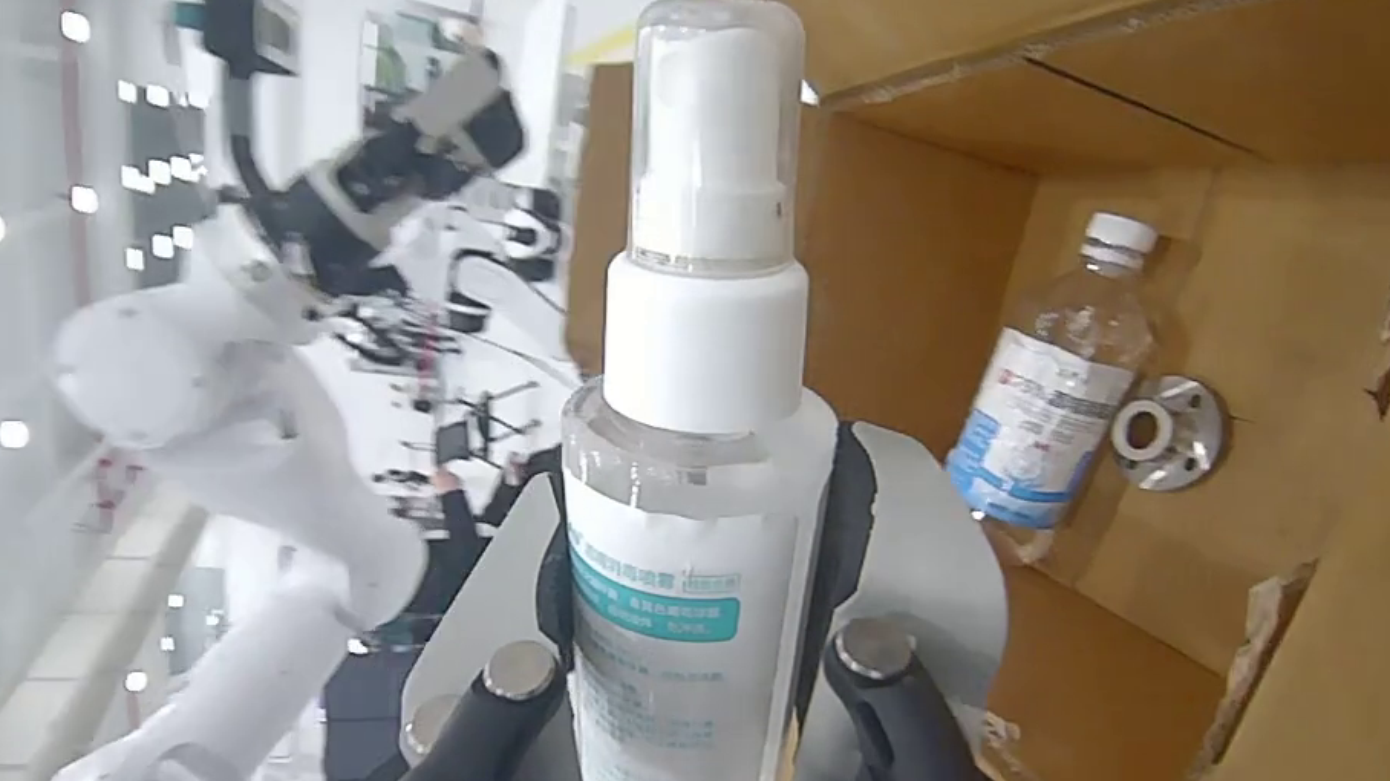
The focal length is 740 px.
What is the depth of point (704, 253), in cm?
8.8
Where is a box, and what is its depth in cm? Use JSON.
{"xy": [1380, 697], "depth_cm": 12.2}
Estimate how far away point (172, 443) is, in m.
0.414
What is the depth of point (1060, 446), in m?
0.363
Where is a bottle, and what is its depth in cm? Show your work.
Pixel: (700, 450)
Opposite edges: (564, 453), (832, 453)
Span in the image = 832 - 564 = 268 px
True span: about 3.6 cm
Distance from the camera = focal length * true span / span in the image = 740 * 3.6 / 268 = 9.9 cm
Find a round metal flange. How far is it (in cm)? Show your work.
Pixel: (1168, 434)
Opposite edges: (1168, 375), (1168, 490)
Span in the image = 490 - 375 = 115 px
True span: about 5.6 cm
Distance from the camera = focal length * true span / span in the image = 740 * 5.6 / 115 = 36.0 cm
